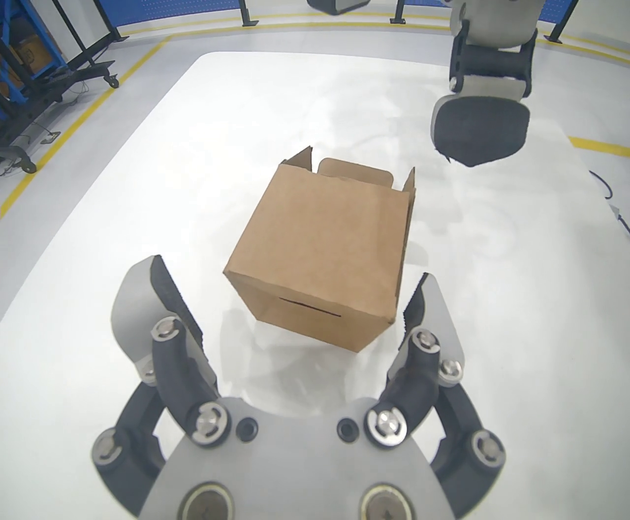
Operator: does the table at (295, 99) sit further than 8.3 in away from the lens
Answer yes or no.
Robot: Yes.
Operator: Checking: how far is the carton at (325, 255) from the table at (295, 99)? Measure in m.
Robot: 0.321 m.
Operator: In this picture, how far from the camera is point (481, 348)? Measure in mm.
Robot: 166 mm.
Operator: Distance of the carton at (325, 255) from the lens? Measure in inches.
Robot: 4.3 in.
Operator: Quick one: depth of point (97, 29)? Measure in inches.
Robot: 83.5 in.
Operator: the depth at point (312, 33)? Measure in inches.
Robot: 78.2 in.
